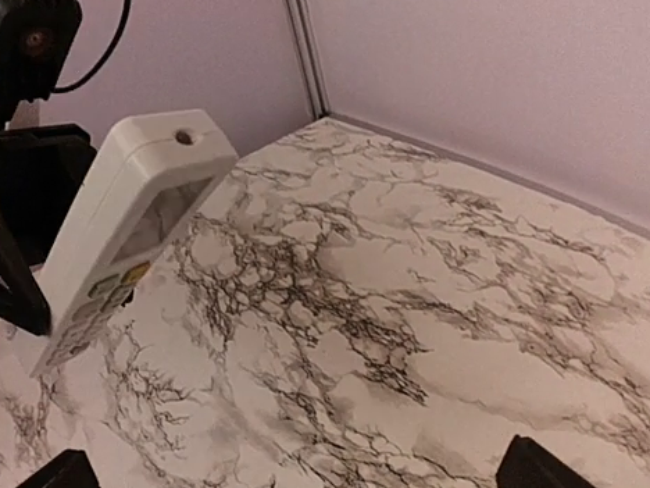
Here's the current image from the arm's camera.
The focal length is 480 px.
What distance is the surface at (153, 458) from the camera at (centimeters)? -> 36.9cm
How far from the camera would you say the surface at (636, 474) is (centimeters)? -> 27.4cm
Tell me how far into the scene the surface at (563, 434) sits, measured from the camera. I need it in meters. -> 0.318m
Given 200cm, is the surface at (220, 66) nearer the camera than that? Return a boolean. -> true
